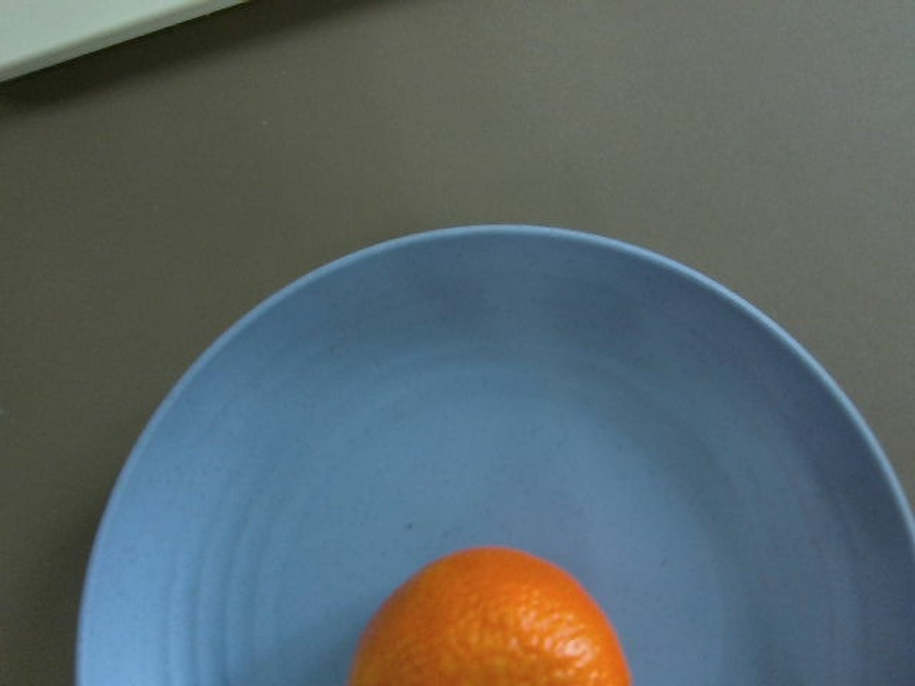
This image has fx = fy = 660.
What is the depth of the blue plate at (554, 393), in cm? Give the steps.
Actual size ≈ 20.8 cm
Opposite edges: (132, 456), (884, 456)
Size in the image = 884 − 132 = 752 px
Depth = focal length × actual size / size in the image = 660 × 20.8 / 752 = 18.3 cm
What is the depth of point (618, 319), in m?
0.19
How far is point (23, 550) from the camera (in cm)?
21.1
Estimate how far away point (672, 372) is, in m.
0.20
